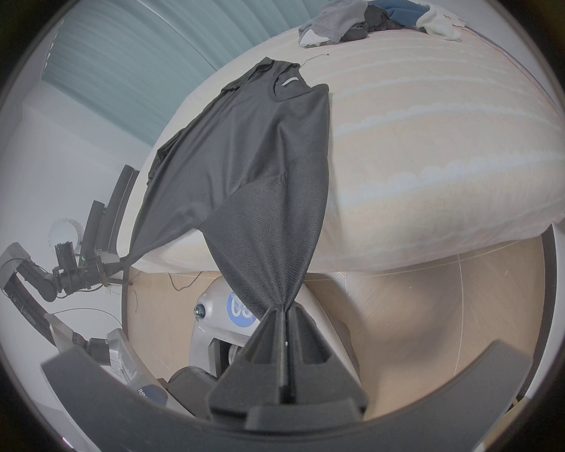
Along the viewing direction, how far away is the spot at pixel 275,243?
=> I'd estimate 12.0 centimetres.
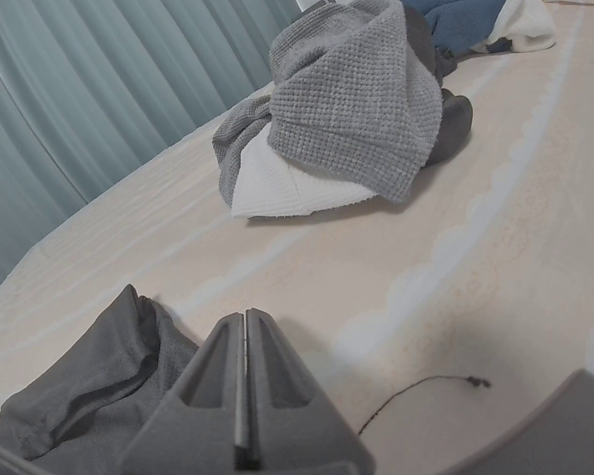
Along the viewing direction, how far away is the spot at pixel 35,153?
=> I'd estimate 76.9 centimetres.
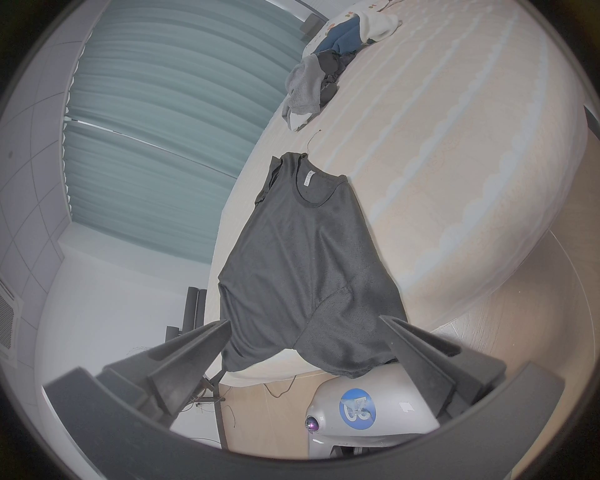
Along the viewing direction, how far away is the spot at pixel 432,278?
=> I'd estimate 11.1 centimetres.
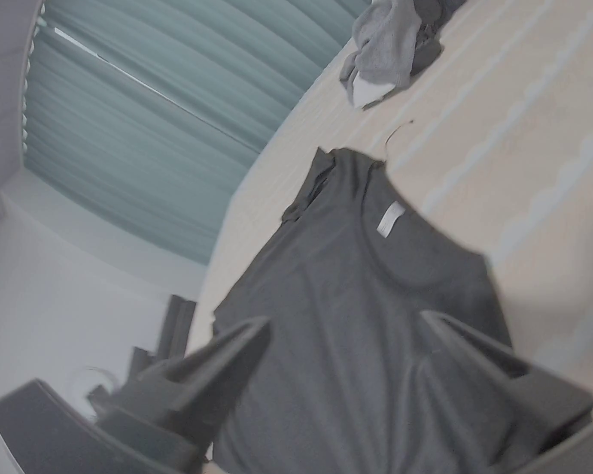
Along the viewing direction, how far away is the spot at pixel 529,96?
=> I'd estimate 9.7 centimetres.
